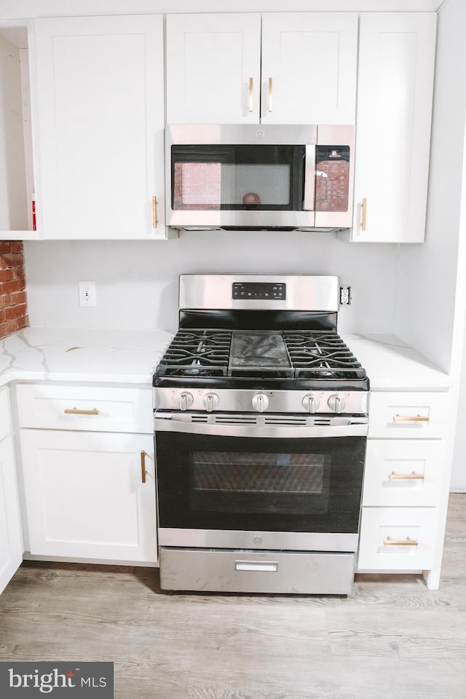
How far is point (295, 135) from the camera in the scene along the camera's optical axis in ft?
6.39

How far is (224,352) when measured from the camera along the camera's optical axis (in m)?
1.97

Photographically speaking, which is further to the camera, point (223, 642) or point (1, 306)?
point (1, 306)

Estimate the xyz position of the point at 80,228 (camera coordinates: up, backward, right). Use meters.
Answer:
(0.49, -2.11, -0.62)

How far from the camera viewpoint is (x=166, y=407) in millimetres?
1804

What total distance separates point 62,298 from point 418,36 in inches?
72.6

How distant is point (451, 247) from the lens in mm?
1833

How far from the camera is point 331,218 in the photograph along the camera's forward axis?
2004mm

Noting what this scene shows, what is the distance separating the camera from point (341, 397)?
176 cm

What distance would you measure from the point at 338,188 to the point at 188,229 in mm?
686

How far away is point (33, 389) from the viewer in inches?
74.6

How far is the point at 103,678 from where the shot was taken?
159 centimetres

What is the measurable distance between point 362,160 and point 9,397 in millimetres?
1591

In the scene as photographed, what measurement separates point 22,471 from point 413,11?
7.36 ft

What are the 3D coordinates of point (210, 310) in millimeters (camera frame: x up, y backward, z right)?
(174, -2328, -99)

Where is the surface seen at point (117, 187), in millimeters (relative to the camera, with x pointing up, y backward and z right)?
(639, -2062, -455)

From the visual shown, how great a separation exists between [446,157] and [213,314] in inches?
43.4

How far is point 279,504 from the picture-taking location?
1867mm

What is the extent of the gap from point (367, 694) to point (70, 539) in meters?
1.16

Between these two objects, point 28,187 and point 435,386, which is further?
point 28,187
